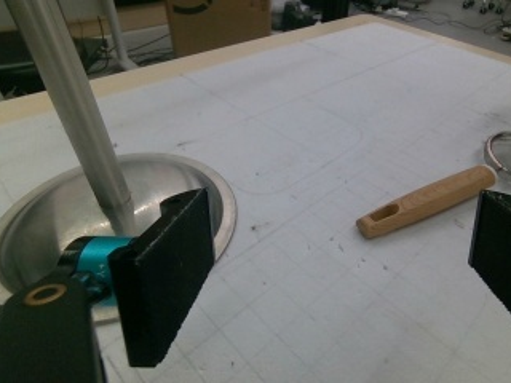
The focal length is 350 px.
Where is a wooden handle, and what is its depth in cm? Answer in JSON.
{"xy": [457, 187], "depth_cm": 25.3}
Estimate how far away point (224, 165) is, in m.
0.28
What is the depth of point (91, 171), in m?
0.19
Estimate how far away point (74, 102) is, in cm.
16.7
